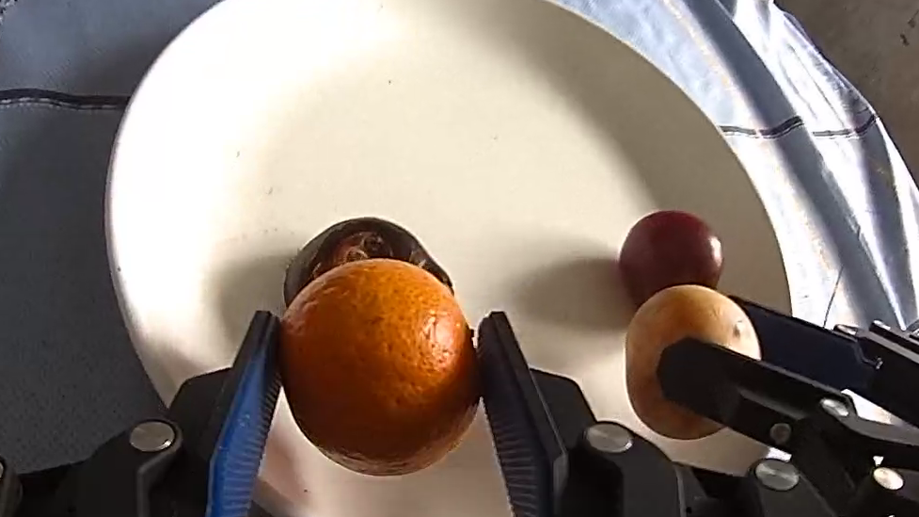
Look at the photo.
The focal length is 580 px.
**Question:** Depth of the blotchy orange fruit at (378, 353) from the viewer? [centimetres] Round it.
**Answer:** 10 centimetres

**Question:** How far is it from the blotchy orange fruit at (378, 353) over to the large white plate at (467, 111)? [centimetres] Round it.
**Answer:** 16 centimetres

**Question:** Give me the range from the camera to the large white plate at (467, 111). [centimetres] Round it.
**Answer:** 25 centimetres

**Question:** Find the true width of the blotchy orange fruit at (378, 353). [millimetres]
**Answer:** 38 millimetres

